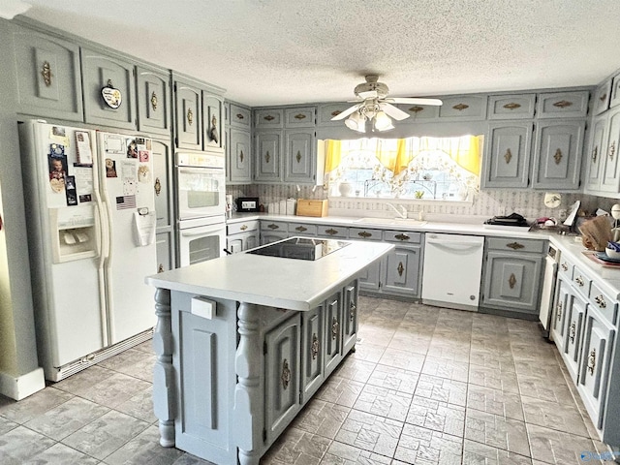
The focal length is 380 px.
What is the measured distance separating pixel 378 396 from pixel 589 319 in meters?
1.35

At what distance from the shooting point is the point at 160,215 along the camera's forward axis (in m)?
3.28

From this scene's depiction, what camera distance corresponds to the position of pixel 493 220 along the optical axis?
3.99 metres

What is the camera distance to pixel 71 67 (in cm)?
249

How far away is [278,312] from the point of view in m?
1.78

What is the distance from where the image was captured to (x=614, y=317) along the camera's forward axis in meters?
1.89

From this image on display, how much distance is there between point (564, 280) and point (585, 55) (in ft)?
5.34

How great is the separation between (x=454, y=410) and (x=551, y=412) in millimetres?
570

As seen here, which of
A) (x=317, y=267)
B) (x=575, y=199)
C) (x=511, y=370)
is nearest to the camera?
(x=317, y=267)

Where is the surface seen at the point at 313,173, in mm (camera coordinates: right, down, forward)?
(43, -743, 4797)

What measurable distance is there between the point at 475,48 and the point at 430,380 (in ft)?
7.48

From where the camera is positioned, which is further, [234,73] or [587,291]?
[234,73]

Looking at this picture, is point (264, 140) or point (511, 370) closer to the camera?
point (511, 370)

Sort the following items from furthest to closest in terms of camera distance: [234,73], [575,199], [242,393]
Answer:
[575,199]
[234,73]
[242,393]

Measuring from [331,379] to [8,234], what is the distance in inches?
86.0

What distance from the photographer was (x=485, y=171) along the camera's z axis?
401 cm

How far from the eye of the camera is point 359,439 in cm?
200

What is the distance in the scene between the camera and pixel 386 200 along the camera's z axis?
4777mm

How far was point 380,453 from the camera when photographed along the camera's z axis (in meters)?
1.89

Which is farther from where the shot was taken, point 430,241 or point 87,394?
point 430,241

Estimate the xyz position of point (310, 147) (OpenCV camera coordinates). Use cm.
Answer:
(1, -107, 477)

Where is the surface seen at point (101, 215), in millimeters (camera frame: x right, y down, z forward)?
(-1409, -114, 2555)

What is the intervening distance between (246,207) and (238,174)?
0.51 meters
